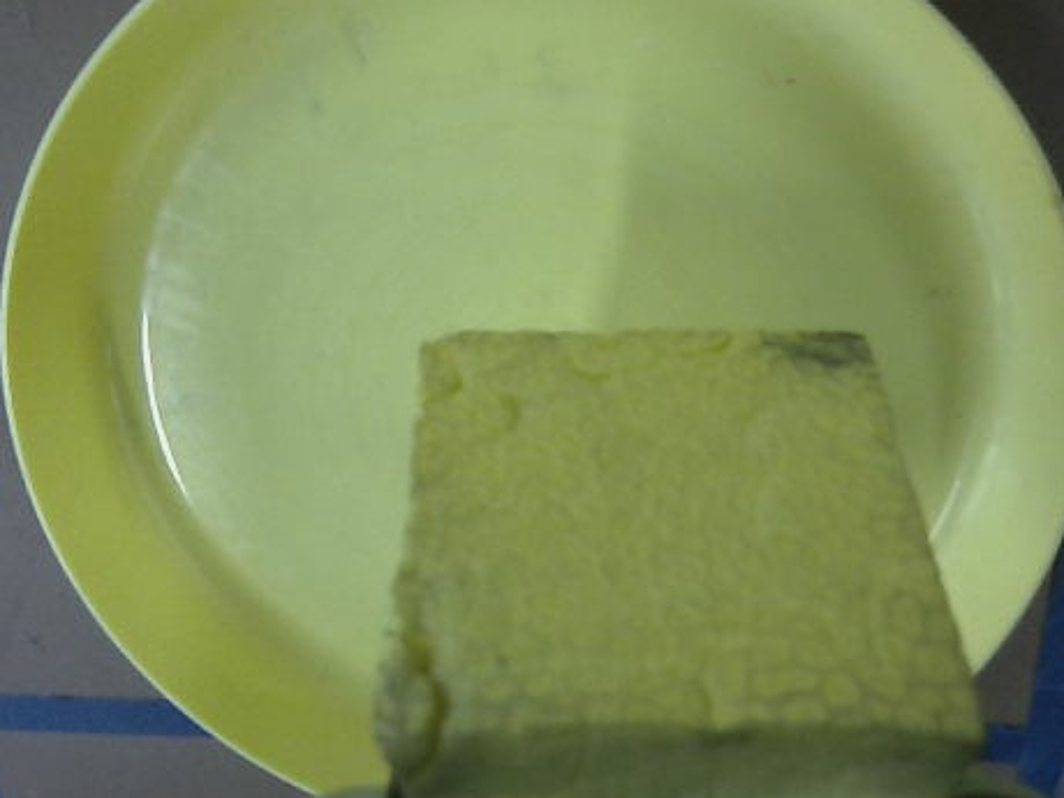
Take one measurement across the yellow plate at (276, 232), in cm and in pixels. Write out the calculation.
Actual size ~ 17.8 cm
Edge pixels: (6, 392), (1062, 200)
Size in the image = sqrt((1062 - 6)**2 + (392 - 200)**2) = 1073 px
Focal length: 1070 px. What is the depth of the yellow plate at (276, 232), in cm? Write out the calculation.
Distance = focal length * actual size / size in the image = 1070 * 17.8 / 1073 = 17.8 cm
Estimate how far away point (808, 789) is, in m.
0.109
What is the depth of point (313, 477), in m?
0.208
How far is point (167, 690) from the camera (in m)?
0.204
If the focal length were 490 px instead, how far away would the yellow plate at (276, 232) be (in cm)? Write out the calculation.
Distance = focal length * actual size / size in the image = 490 * 17.8 / 1073 = 8.1 cm
